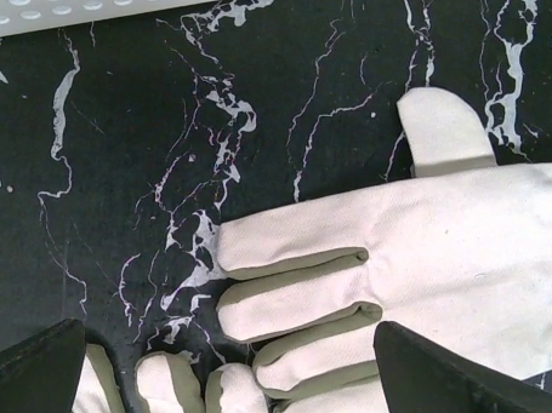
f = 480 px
In the gripper's forward direction, the gap from the tips to the storage basket located at x=34, y=7 measures 15.2 centimeters.
The lateral move that lines the hand up with the storage basket located at x=34, y=7 is 9.2 centimeters left.
